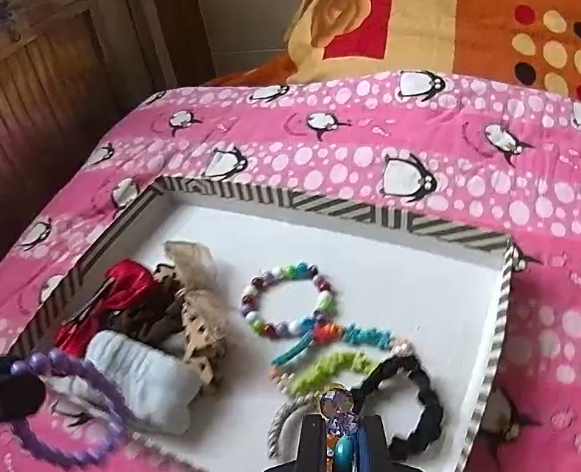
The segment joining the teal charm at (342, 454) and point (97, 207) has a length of 42.9 cm.
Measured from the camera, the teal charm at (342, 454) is 10.9 cm away.
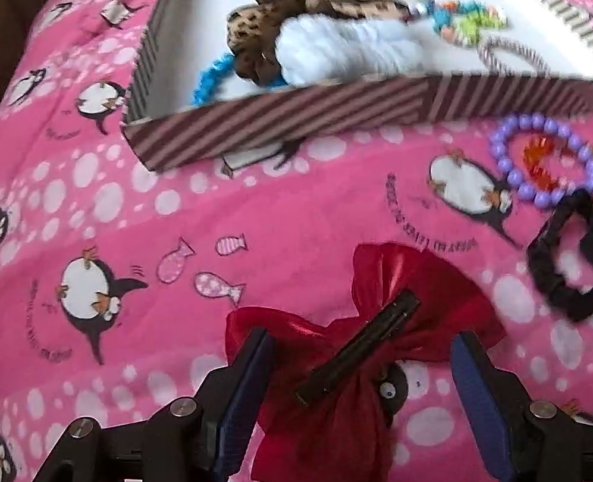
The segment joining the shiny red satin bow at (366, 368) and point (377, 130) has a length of 12.0 cm.
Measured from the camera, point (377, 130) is 18.1 cm away.
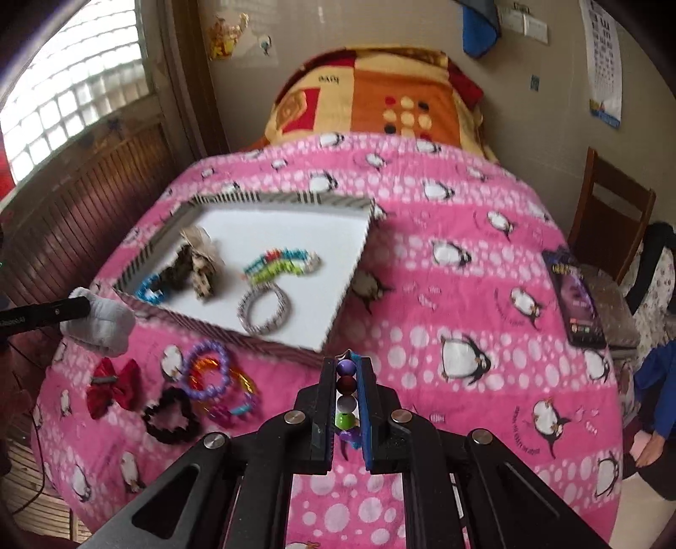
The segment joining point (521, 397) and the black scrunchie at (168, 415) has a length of 33.5 cm.
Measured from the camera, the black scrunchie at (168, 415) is 19.5 cm away.
